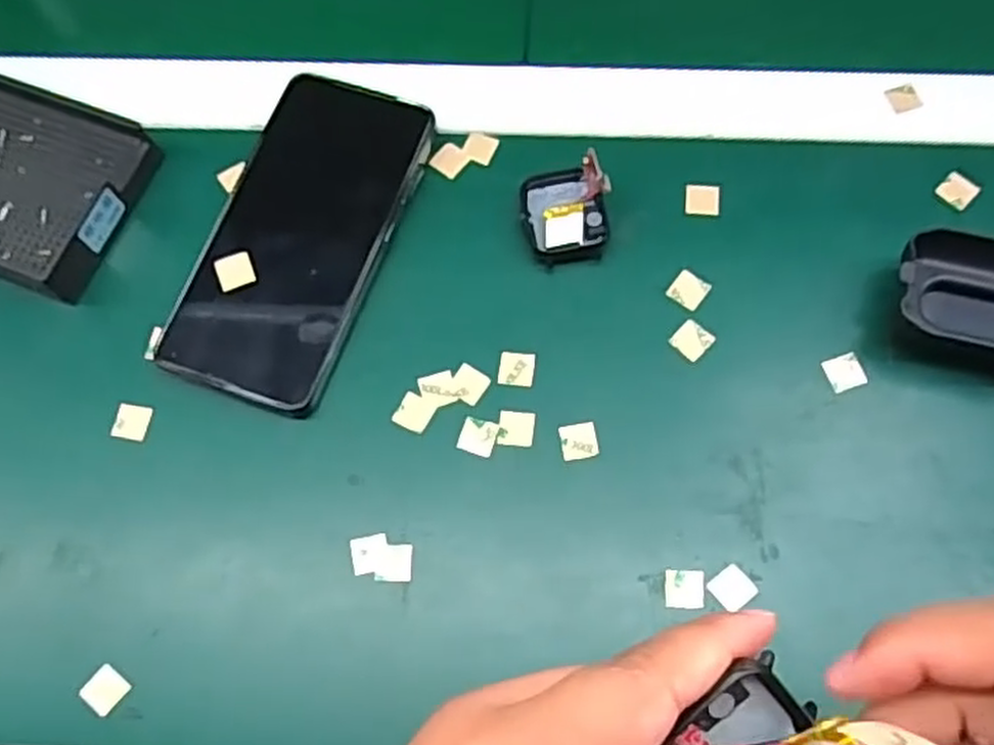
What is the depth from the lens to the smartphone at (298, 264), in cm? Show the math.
Edges: (364, 87), (226, 392)
True size across the line of sight ≈ 15.7 cm
Size in the image = √((364 − 226)² + (392 − 87)²) = 335 px
Focal length ≈ 800 px
Depth = focal length × true size / size in the image = 800 × 15.7 / 335 = 37.5 cm
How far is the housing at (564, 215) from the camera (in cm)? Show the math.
Edges: (588, 147), (588, 259)
True size across the line of sight ≈ 5.2 cm
Size in the image = 259 − 147 = 112 px
Depth = focal length × true size / size in the image = 800 × 5.2 / 112 = 37.1 cm
